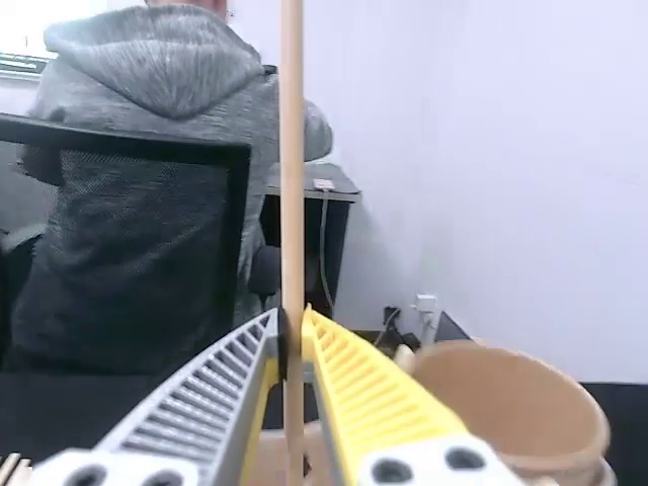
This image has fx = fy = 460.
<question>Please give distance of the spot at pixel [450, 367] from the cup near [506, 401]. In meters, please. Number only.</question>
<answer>0.030</answer>
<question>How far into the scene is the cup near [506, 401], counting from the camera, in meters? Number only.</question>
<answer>0.217</answer>
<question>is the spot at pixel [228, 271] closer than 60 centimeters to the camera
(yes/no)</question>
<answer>No</answer>
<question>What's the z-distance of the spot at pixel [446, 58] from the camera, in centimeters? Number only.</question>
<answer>147.7</answer>
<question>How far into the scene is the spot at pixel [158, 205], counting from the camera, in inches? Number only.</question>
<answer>27.6</answer>
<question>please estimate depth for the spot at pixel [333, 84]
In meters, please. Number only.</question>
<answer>1.664</answer>
